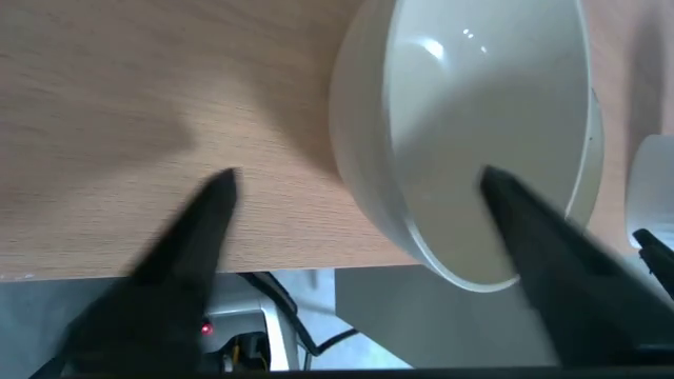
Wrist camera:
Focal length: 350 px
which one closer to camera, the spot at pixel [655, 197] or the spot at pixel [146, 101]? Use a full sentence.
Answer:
In this photo, of the spot at pixel [655, 197] and the spot at pixel [146, 101], the one closer to the camera is the spot at pixel [146, 101].
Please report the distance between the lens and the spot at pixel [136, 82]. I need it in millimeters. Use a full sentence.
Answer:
From the look of it, the spot at pixel [136, 82] is 126 millimetres from the camera.
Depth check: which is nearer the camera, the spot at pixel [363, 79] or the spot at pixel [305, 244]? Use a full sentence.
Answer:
Of the spot at pixel [363, 79] and the spot at pixel [305, 244], the one in front from the camera's view is the spot at pixel [363, 79].
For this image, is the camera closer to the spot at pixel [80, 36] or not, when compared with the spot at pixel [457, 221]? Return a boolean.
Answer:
True
